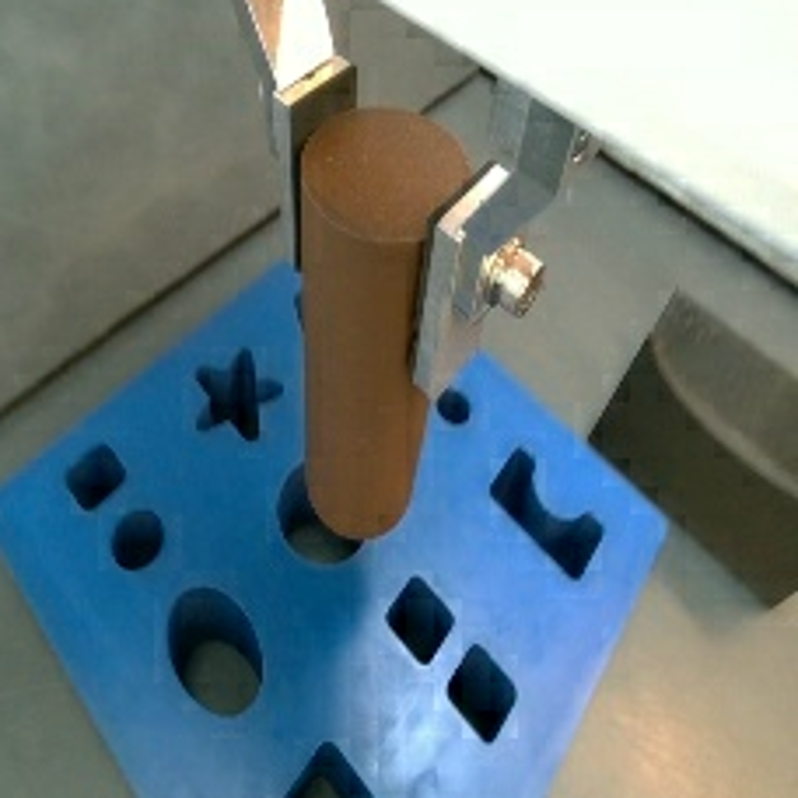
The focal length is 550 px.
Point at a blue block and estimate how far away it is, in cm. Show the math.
Location: (439, 673)
Opposite edges: (128, 771), (558, 424)
Apparent size = sqrt((558 - 128)^2 + (771 - 424)^2) = 553 px
Real size: about 23.1 cm
Depth = focal length * real size / apparent size = 550 * 23.1 / 553 = 23.0 cm
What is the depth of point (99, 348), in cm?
34.6
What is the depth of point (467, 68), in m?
0.535
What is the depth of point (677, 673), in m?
0.283
